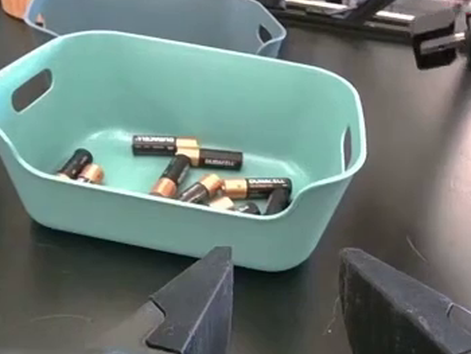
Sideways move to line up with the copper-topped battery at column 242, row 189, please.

Left by 0.015 meters

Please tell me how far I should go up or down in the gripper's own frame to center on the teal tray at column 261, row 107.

Up by 0.006 meters

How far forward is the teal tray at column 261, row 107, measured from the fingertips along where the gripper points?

0.237 meters

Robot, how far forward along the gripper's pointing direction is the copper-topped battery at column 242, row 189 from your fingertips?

0.207 meters

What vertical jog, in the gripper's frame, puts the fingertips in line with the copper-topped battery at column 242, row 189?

Down by 0.050 meters

